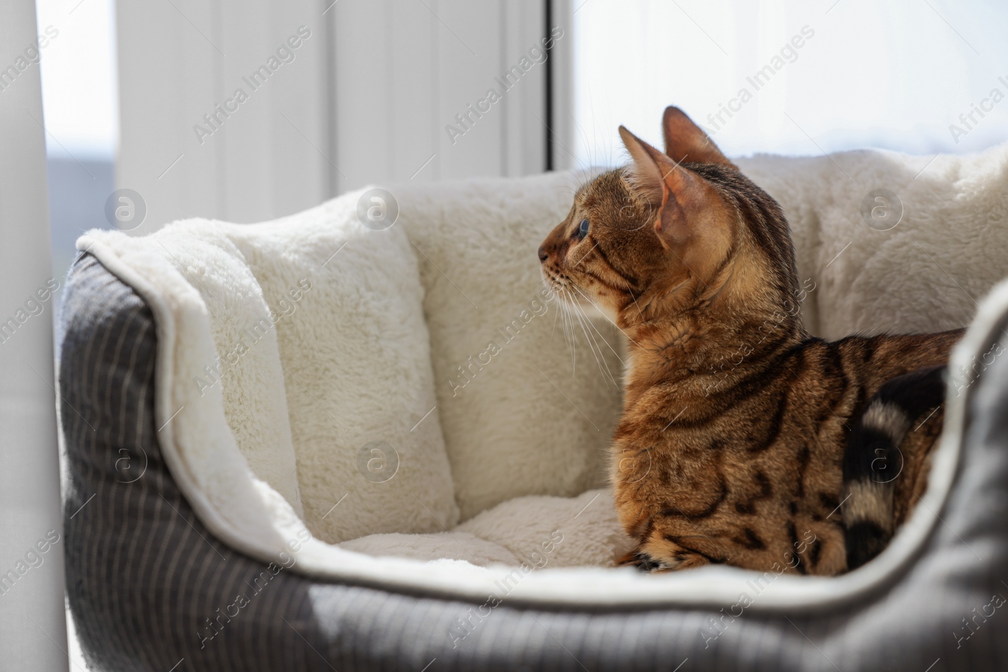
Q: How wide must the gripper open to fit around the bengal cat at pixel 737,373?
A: Approximately 17.0 centimeters.
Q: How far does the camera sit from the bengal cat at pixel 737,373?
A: Around 46.7 centimeters.
